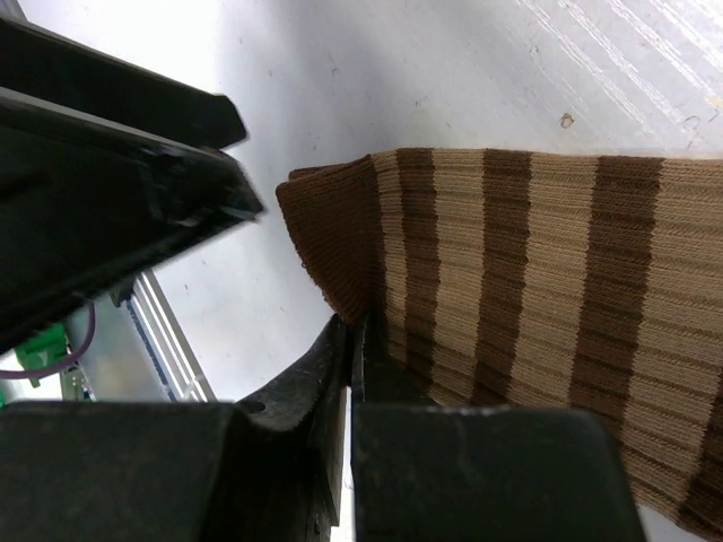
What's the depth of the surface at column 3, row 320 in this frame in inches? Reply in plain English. About 3.1 in.
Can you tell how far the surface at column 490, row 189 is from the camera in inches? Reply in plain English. Somewhere near 4.1 in.
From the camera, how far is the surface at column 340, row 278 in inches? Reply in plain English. It's roughly 5.4 in from the lens.
